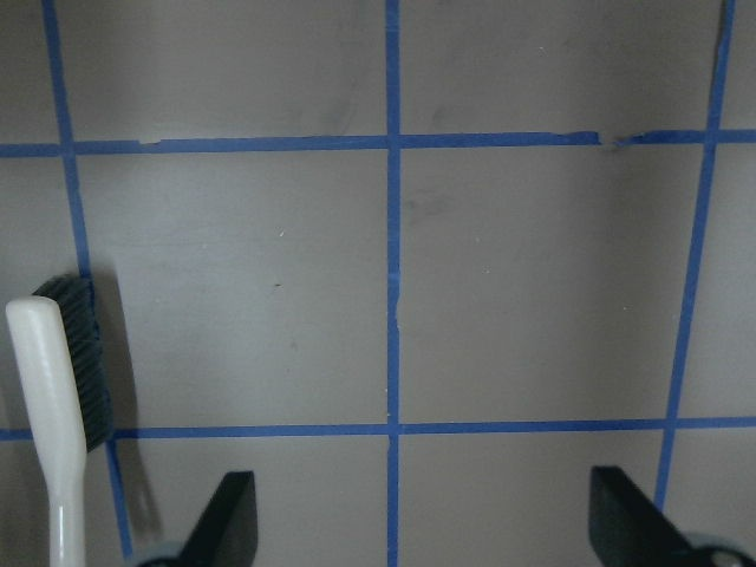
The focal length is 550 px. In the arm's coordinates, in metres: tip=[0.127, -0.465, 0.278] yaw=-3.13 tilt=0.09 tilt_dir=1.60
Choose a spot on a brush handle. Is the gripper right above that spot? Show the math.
Brush handle: at (38, 331)
Going straight down, the gripper lands at: (396, 288)
Gap right in the picture ≈ -0.255 m
Gap up in the picture ≈ -0.012 m
Picture right, in the arm's axes = (cos(yaw), sin(yaw)) = (cos(-3.13), sin(-3.13)) = (-1.000, -0.012)
Picture up, in the arm's axes = (-sin(yaw), cos(yaw)) = (0.012, -1.000)
Move = gap right × picture right + gap up × picture up = -0.255 × (-1.000, -0.012) + (-0.012) × (0.012, -1.000) = (0.255, 0.015) m
Target = tip + move = (0.127, -0.465) + (0.255, 0.015) = (0.382, -0.450) m
Length of the move = √(0.255² + 0.015²) = 0.255 m
Lined up (within 0.02 m)? 0.255 ≥ 0.02, so no
